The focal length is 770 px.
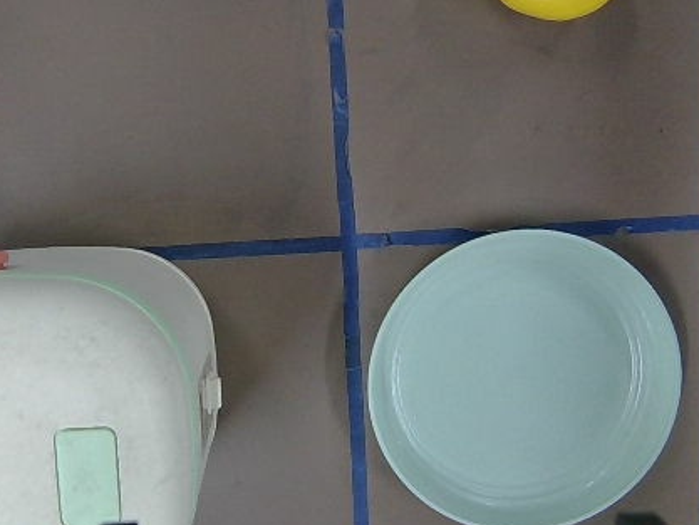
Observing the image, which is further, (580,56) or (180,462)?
(580,56)

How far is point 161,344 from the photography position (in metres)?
0.344

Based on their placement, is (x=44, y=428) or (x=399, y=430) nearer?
(x=44, y=428)

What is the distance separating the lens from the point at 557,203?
50.8 centimetres

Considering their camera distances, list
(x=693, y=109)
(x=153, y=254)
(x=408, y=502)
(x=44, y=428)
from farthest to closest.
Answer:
1. (x=408, y=502)
2. (x=693, y=109)
3. (x=153, y=254)
4. (x=44, y=428)

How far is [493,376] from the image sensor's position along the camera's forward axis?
0.516m

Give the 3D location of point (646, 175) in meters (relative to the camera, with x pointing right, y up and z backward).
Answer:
(0.192, 0.057, -0.507)

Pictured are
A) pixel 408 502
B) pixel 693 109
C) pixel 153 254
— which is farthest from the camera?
pixel 408 502

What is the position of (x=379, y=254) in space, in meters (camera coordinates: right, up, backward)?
(0.020, 0.006, -0.508)

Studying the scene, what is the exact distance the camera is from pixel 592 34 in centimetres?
49.2

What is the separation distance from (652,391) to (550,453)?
7.8 centimetres

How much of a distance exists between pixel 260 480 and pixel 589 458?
0.726 ft

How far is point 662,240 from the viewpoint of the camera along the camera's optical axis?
515 millimetres

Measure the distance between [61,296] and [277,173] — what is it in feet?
0.645

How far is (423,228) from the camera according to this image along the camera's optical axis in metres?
0.507

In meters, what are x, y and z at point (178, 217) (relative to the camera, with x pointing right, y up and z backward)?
(-0.111, 0.029, -0.498)

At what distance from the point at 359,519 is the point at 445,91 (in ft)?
0.961

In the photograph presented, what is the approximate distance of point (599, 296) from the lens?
507 mm

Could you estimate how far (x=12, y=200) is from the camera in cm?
49.2

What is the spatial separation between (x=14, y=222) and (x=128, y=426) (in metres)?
0.225

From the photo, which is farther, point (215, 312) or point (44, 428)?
point (215, 312)

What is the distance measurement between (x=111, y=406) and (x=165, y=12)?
26.5cm

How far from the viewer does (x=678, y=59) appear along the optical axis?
49.7 cm
